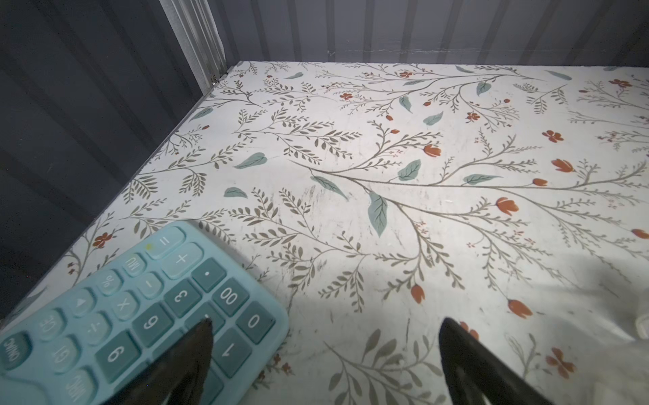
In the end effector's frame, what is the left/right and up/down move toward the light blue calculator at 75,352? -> Left by 4.8 inches / down by 1.0 inches
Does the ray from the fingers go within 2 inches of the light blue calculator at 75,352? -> No
